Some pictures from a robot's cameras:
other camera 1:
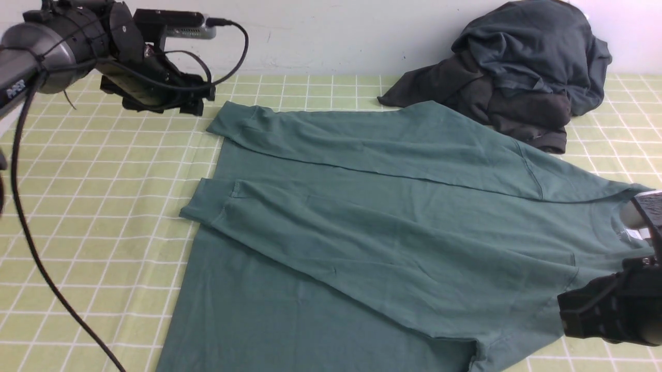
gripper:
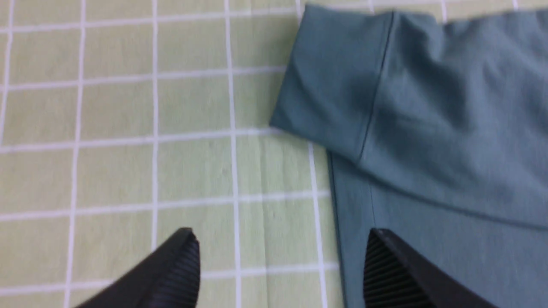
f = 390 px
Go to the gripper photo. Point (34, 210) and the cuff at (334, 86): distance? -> 18.7 centimetres
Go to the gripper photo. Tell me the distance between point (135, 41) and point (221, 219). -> 12.9 centimetres
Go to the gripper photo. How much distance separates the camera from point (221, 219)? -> 22.0 centimetres
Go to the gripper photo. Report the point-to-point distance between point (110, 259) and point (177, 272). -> 14.1 centimetres
